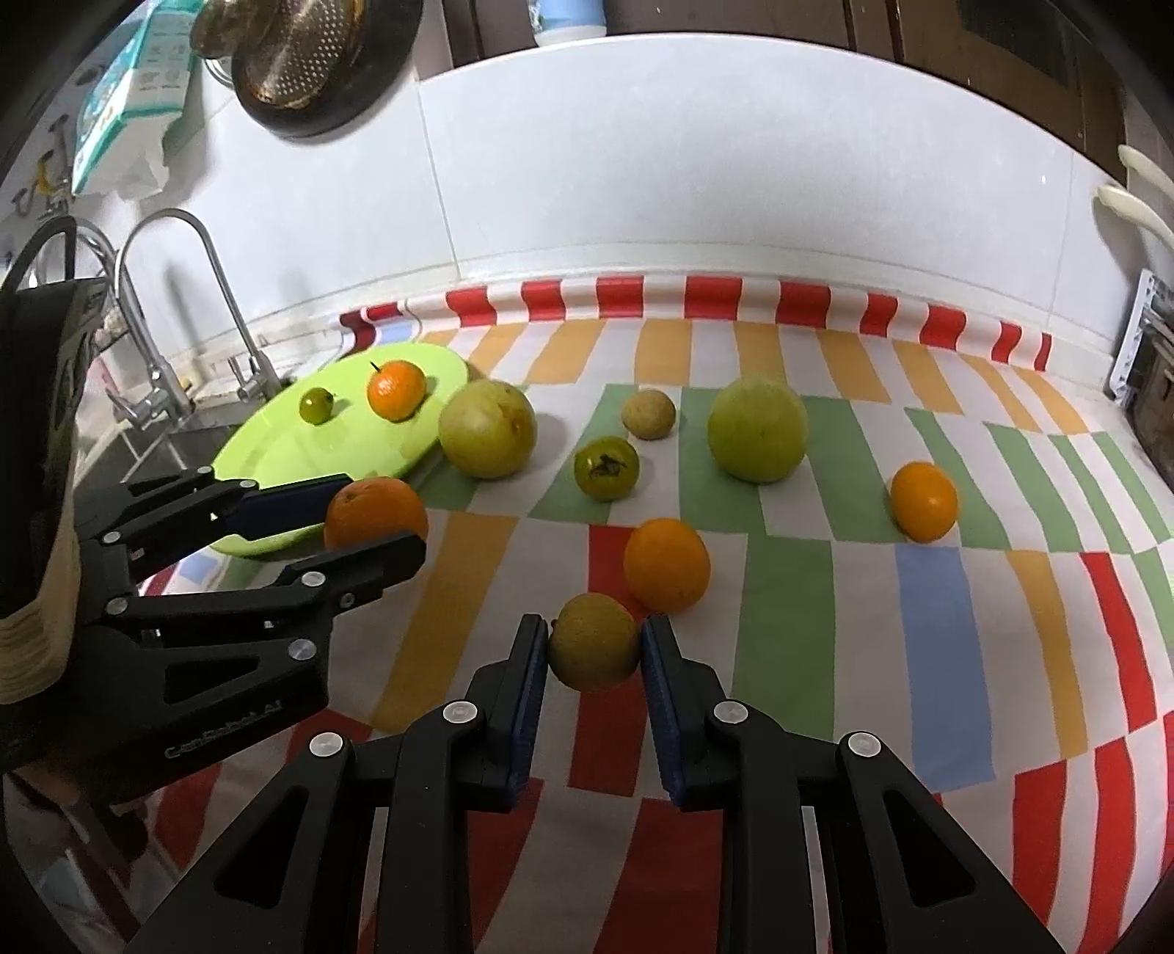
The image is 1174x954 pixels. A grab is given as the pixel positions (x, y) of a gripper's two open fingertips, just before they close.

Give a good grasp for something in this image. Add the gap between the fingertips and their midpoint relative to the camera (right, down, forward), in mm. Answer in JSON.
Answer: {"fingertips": [[437, 481], [544, 415]], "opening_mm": 68, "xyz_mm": [-51, -30, 224]}

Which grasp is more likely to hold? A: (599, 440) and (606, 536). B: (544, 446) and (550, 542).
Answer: A

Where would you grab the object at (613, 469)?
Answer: [[547, 485], [670, 489]]

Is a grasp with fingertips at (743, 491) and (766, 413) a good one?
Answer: Yes

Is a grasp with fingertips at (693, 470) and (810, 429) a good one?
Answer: Yes

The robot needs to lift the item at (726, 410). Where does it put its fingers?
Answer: [[685, 436], [824, 460]]

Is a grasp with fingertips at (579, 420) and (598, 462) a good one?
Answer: No

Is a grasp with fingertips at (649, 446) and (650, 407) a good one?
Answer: Yes

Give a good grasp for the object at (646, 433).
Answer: [[609, 420], [688, 432]]

